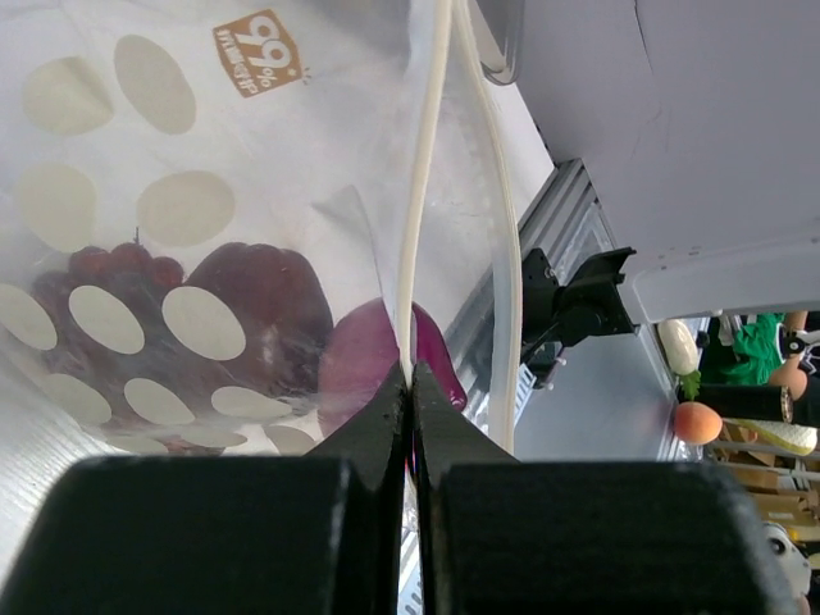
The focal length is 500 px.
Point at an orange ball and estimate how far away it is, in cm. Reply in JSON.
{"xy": [698, 423], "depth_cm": 90.8}
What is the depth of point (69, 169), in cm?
27.8
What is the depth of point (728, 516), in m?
0.032
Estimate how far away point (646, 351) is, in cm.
87.9
